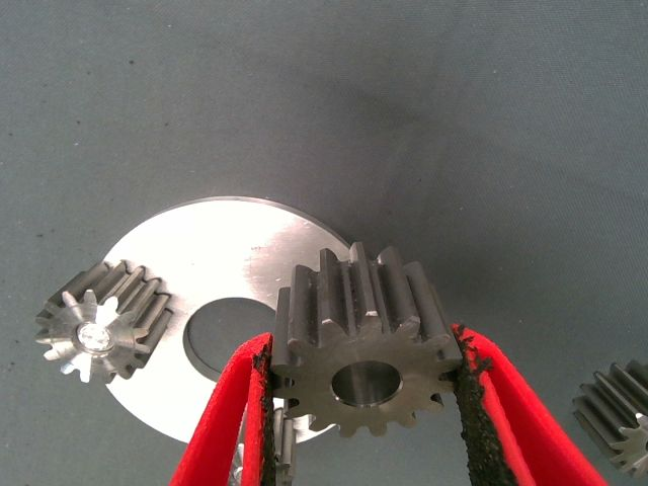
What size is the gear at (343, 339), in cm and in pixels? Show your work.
True size ≈ 3.8 cm
Edge pixels: (274, 339), (454, 339)
Size in the image = 454 - 274 = 180 px
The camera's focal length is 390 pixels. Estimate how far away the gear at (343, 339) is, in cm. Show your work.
Distance from the camera = focal length · true size / size in the image = 390 · 3.8 / 180 = 8.2 cm
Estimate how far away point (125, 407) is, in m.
0.196
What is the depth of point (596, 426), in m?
0.205
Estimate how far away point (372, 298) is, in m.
0.079
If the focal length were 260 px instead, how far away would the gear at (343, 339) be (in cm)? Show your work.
Distance from the camera = focal length · true size / size in the image = 260 · 3.8 / 180 = 5.5 cm
